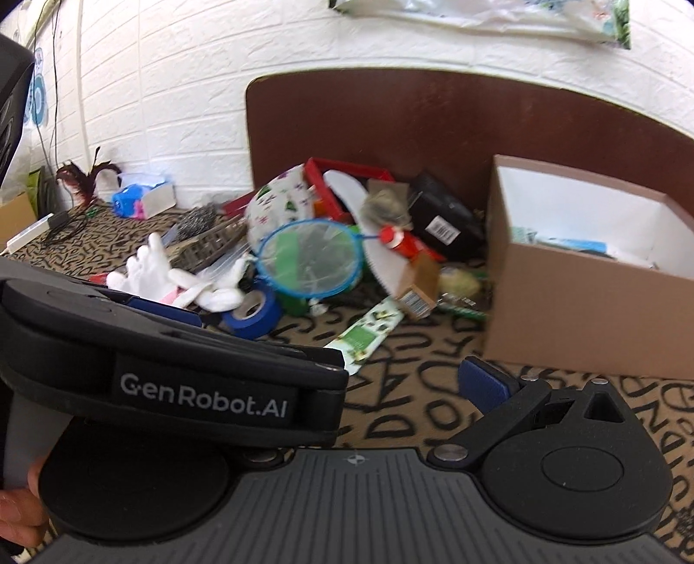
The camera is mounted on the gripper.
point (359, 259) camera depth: 0.306 meters
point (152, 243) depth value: 0.362 meters
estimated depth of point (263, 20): 0.409 meters
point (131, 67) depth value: 0.507 meters
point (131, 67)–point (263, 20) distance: 0.397 meters
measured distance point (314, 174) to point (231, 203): 0.179 meters
